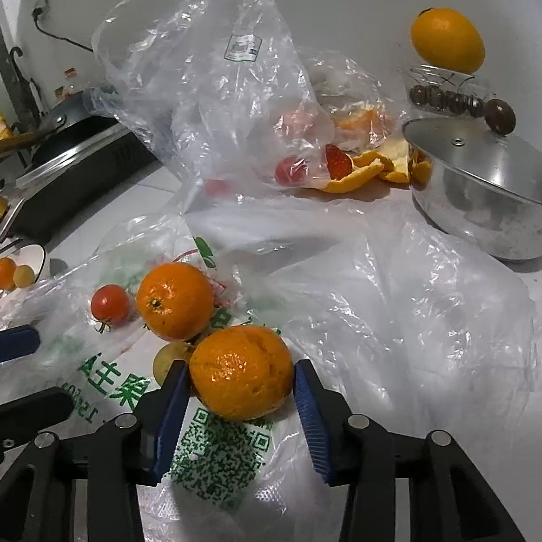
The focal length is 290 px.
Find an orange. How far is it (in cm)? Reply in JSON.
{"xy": [241, 368], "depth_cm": 10.4}
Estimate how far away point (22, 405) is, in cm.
8.8
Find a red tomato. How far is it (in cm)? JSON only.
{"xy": [109, 305], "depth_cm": 17.6}
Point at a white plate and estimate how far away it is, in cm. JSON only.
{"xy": [31, 254], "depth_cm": 25.8}
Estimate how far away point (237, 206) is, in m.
0.16
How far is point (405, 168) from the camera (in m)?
0.22
